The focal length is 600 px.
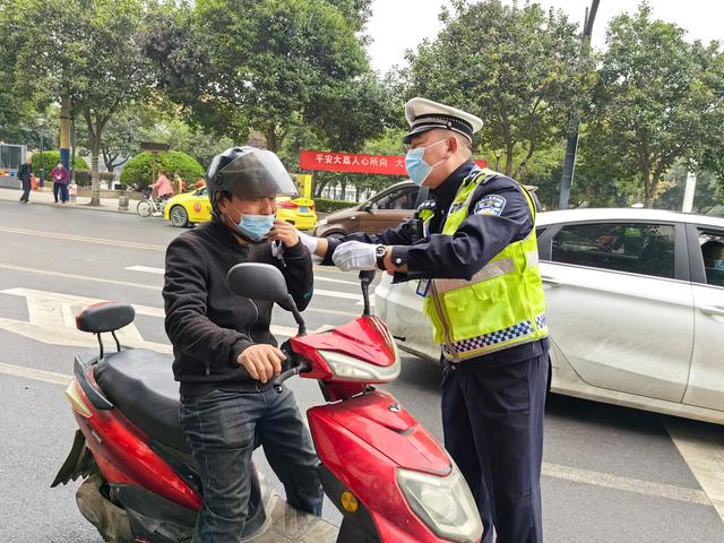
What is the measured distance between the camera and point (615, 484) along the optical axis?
337cm

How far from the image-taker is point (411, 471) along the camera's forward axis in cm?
160

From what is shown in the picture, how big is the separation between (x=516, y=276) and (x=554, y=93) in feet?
52.1

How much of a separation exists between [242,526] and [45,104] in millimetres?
20575

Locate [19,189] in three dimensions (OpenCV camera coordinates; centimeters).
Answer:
(-1683, -403, 2962)

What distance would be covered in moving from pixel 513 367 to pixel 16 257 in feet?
29.7

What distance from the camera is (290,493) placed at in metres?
2.23

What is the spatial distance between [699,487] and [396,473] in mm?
2665

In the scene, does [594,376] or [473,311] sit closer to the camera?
[473,311]

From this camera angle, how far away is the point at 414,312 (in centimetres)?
451

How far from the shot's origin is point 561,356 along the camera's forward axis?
13.4ft

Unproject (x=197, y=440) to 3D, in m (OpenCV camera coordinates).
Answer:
(-0.51, 0.53, 1.88)

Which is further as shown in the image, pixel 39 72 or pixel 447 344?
pixel 39 72

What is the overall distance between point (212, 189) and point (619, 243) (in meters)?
3.22

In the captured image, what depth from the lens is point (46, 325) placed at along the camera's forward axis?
559 centimetres

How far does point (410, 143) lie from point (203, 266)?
2.88 feet

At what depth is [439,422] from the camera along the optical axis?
406 centimetres

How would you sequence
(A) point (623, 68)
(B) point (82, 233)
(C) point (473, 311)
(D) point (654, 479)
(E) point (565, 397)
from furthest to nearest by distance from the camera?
1. (A) point (623, 68)
2. (B) point (82, 233)
3. (E) point (565, 397)
4. (D) point (654, 479)
5. (C) point (473, 311)

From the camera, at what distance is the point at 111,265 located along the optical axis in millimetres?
9039

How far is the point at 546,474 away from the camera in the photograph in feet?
11.2

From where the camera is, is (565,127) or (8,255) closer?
(8,255)

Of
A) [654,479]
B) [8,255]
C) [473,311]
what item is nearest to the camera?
[473,311]

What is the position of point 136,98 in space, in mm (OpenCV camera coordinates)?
(-7366, -5631, 19656)
